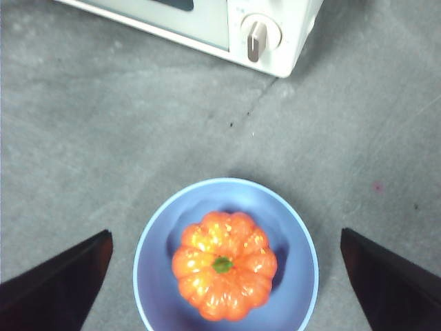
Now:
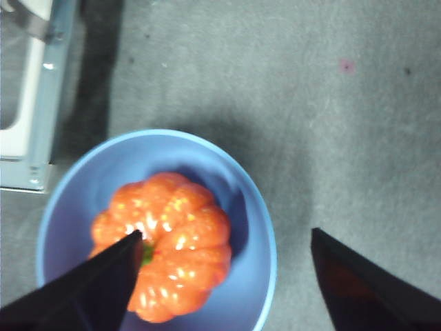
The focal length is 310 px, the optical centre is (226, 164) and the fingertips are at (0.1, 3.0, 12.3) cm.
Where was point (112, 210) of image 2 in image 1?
[208, 226]
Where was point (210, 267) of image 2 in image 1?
[264, 291]
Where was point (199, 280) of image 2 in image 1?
[255, 297]
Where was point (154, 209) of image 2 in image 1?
[240, 237]
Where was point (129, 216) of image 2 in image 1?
[221, 234]
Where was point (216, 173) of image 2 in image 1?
[273, 226]
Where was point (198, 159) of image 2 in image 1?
[263, 211]
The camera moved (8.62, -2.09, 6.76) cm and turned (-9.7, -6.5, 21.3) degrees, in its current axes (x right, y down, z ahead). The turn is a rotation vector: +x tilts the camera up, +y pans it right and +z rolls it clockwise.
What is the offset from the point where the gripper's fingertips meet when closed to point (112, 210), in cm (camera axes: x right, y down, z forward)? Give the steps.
In image 1: (208, 226)
Lens distortion: small
Without the rotation = (208, 226) rotated by (9.7, 6.5, -21.3) degrees = (256, 170)
Disparity in x = 256 - 112 = 144 px
Pixels from centre = 256 - 226 = 30 px
Depth = (focal length × move right - pixels from centre × move ahead) / disparity = (310 × 8.62 - 30 × 6.76) / 144 = (2672.2 - 202.8) / 144 = 2469.4 / 144 = 17.1 cm
Right of the camera = (x - centre x) × depth / focal length = (112 - 226) × 17.1 / 310 = -6.3 cm
Down from the camera = (y - centre y) × depth / focal length = (210 - 164) × 17.1 / 310 = 2.5 cm
From the fingertips = (right, down, depth) - fingertips = (-6.3, 2.5, 17.1) - (0.1, 3.0, 12.3) = (-6.4, -0.5, 4.8) cm
Would closing now pinch that exact spot? no
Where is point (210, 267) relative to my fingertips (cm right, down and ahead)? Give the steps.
In image 1: (264, 291)
Lens distortion: small
Without the rotation = (264, 291) rotated by (9.7, 6.5, -21.3) degrees = (331, 209)
Disparity in x = 331 - 210 = 121 px
Pixels from centre = 331 - 226 = 105 px
Depth = (focal length × move right - pixels from centre × move ahead) / disparity = (310 × 8.62 - 105 × 6.76) / 121 = (2672.2 - 709.8) / 121 = 1962.4 / 121 = 16.2 cm
Right of the camera = (x - centre x) × depth / focal length = (210 - 226) × 16.2 / 310 = -0.8 cm
Down from the camera = (y - centre y) × depth / focal length = (267 - 164) × 16.2 / 310 = 5.4 cm
From the fingertips = (right, down, depth) - fingertips = (-0.8, 5.4, 16.2) - (0.1, 3.0, 12.3) = (-0.9, 2.4, 3.9) cm
Would closing now pinch that exact spot? no
